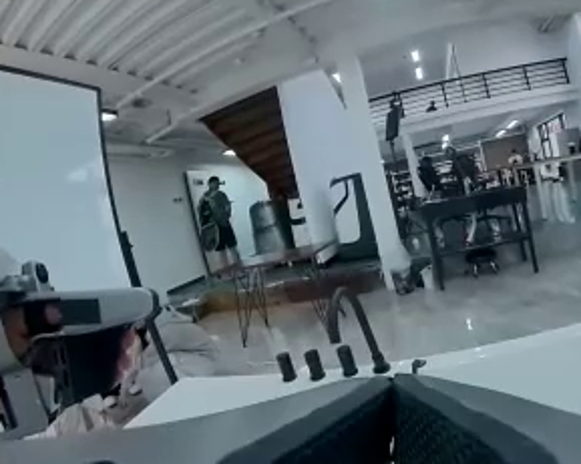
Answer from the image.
(1) Depth check: which is nearer the camera, point x=185, y=109 or point x=493, y=7?
Solution: Point x=493, y=7.
(2) Say the depth of the knobs at x=314, y=364.
Solution: 87 cm.
(3) i need the depth for point x=519, y=312
Solution: 170 cm.
(4) Which is farther away in this picture, point x=527, y=294 or point x=465, y=290?
Solution: Point x=465, y=290.
(5) How far does point x=330, y=19 lie from the point of view of this shot?
Solution: 273 cm.
(6) Could you check if point x=427, y=33 is closer to the camera than 110 cm?
Solution: Nope.
